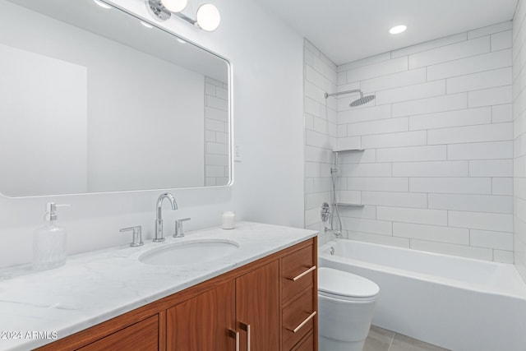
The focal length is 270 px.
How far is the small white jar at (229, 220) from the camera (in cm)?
145.4
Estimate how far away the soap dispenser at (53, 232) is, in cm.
82.7
